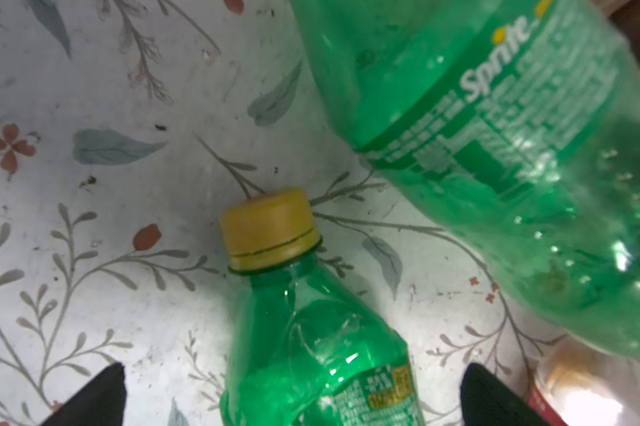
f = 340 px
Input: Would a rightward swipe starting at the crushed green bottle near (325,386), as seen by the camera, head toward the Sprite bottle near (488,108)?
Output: yes
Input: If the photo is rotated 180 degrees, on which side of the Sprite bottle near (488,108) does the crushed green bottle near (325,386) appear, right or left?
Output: right
